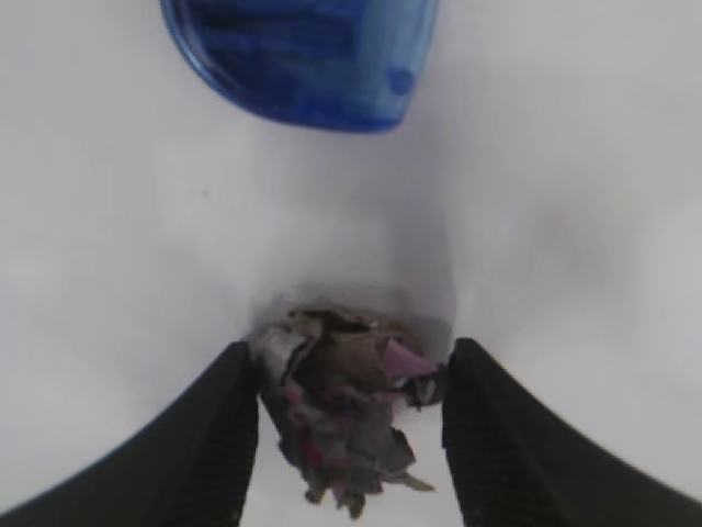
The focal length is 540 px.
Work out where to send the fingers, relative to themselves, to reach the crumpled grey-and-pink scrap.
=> right: 0.0 cm / down: 0.0 cm / back: 2.1 cm
